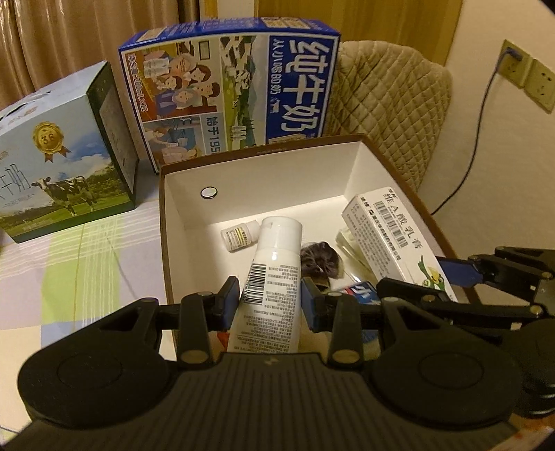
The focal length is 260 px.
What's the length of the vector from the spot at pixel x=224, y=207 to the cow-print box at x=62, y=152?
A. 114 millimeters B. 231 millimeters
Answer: B
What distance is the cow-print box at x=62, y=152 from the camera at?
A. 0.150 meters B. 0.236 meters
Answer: B
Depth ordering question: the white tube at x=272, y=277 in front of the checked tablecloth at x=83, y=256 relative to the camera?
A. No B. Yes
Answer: B
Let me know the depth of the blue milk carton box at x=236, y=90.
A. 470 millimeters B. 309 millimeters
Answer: B
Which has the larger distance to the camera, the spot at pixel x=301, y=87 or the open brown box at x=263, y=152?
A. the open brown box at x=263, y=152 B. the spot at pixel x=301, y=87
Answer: B
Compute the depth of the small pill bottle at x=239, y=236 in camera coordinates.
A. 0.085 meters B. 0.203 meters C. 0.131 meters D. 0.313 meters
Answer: D
